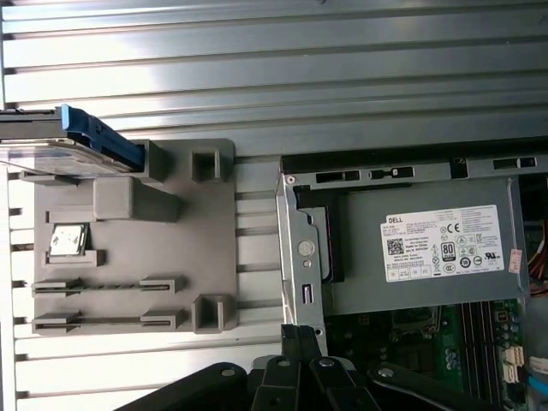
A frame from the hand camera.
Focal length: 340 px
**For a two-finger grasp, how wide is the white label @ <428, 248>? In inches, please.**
about 1.7 inches

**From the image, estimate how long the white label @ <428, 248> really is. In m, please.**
about 0.077 meters

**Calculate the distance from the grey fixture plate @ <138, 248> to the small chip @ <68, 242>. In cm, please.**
about 7.2 centimeters

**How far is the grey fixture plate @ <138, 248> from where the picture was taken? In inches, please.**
about 14.4 inches

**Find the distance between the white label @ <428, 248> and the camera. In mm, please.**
about 217 millimeters

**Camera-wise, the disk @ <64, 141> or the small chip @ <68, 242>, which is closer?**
the disk

